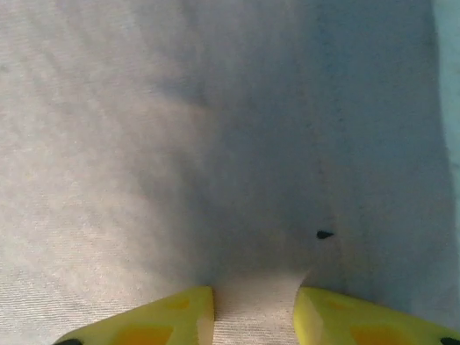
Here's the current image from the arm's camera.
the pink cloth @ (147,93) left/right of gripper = Left.
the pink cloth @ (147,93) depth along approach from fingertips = 1.0 centimeters.
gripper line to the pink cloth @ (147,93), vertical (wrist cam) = Up: 5.4 centimeters.
